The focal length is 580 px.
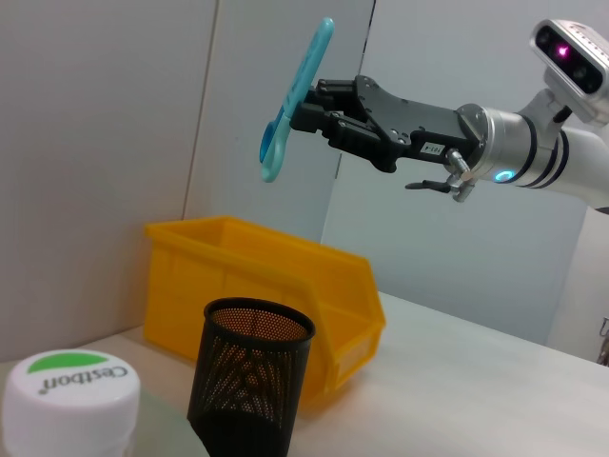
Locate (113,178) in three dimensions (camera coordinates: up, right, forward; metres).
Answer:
(0.047, -0.165, 0.523)

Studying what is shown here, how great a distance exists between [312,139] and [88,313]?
1.465 feet

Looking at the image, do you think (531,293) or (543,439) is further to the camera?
(531,293)

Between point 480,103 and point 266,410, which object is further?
point 480,103

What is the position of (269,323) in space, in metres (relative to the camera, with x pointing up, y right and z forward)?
(-0.074, -0.022, 0.459)

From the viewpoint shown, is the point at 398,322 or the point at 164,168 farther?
the point at 398,322

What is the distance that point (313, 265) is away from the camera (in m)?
0.623

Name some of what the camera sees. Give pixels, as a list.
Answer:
- scissors (293, 106)

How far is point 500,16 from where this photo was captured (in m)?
0.873

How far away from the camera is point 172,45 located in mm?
544

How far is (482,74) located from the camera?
2.934 ft

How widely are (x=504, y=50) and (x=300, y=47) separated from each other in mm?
334

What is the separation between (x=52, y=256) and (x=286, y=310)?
0.666ft

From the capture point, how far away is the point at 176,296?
55.2 cm

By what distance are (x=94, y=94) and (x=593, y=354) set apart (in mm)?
2605

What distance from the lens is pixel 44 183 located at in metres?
0.460

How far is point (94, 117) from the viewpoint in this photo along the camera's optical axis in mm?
486

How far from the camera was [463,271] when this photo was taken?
0.958m
